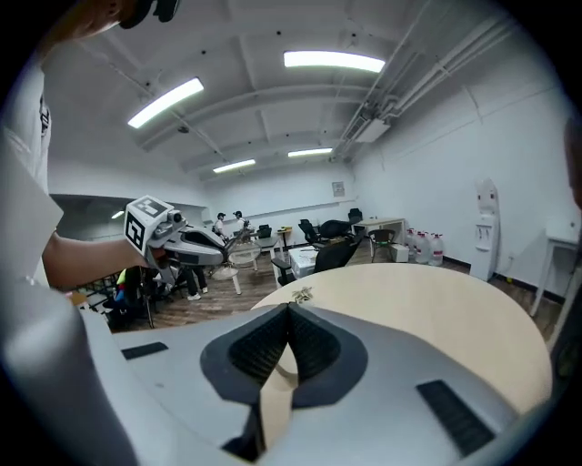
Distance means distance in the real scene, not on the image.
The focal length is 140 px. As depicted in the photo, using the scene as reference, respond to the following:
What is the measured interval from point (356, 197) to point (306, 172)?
2.051 m

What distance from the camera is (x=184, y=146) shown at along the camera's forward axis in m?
2.581

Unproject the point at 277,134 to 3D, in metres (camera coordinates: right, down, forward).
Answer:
(-0.338, -2.648, 3.125)

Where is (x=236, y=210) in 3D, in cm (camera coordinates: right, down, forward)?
(-195.8, -89.6, 477.8)

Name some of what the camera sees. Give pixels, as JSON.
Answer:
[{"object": "pale round bench", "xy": [437, 309]}]

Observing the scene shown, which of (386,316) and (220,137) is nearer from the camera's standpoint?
(386,316)

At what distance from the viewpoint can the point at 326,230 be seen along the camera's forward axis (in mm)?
887

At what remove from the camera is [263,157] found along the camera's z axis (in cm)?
398.8

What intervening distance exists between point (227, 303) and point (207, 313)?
1.072 feet

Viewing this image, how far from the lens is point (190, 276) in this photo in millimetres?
1942

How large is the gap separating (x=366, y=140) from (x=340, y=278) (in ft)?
12.285

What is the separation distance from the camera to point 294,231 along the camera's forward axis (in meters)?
4.953

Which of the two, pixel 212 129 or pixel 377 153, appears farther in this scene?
pixel 377 153

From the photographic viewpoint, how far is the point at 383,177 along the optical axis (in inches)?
120.23

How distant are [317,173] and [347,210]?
68.98 inches

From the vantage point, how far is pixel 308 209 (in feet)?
15.856

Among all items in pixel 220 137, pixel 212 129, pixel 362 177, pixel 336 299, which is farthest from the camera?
pixel 362 177

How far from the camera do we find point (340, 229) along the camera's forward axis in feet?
2.959
